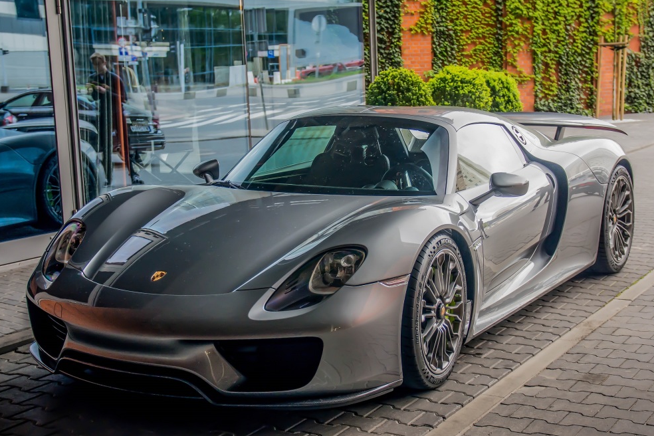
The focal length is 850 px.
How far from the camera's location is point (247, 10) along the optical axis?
10.0 m

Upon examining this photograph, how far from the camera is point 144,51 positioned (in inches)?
346

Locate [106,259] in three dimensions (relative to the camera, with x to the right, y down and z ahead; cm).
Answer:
(-102, 19, 399)

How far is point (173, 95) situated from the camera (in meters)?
9.15

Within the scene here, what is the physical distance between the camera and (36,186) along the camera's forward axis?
753cm

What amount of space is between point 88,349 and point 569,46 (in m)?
19.3

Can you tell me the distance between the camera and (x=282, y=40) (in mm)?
10700

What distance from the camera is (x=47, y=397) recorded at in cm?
417

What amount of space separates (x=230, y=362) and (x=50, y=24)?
16.8 ft

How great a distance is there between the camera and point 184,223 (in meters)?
4.16

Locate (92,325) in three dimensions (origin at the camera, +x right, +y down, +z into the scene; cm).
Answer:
(-99, 45, 362)

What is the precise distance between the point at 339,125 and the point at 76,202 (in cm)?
375

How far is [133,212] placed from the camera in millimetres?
4425

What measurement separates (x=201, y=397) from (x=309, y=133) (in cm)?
209

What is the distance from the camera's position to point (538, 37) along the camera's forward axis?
1979 centimetres

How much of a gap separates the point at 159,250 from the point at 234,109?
6.16 metres

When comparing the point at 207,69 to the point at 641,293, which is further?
the point at 207,69

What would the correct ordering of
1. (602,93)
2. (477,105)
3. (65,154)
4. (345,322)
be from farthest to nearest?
(602,93) → (477,105) → (65,154) → (345,322)

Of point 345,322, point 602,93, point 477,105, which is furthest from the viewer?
point 602,93

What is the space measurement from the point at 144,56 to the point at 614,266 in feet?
16.7

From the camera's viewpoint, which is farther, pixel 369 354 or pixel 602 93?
pixel 602 93

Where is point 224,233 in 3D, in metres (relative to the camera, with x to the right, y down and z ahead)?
(-0.47, 0.07, 3.96)

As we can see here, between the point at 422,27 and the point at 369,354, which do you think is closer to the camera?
the point at 369,354
